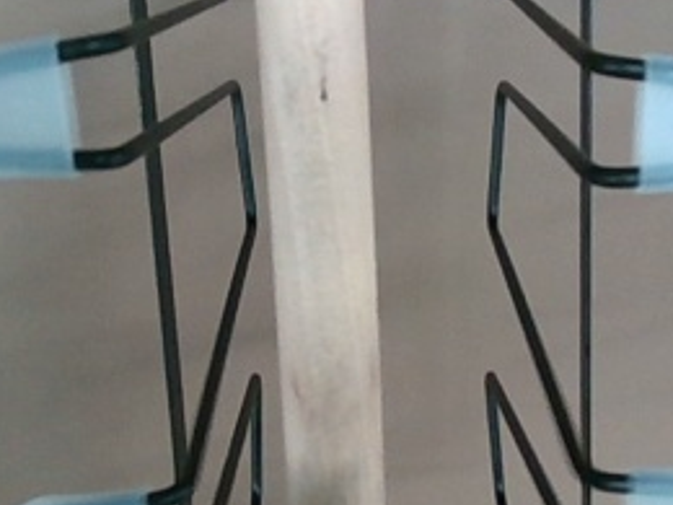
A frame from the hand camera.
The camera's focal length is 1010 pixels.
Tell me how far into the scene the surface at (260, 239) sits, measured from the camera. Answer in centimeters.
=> 45.2 cm
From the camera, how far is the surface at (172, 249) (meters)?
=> 0.453 m
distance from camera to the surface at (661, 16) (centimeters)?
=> 42.3 cm
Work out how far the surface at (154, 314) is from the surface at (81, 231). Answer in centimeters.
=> 5.0 cm
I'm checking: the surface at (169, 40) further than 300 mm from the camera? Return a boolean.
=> True
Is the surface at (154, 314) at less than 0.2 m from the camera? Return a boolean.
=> False
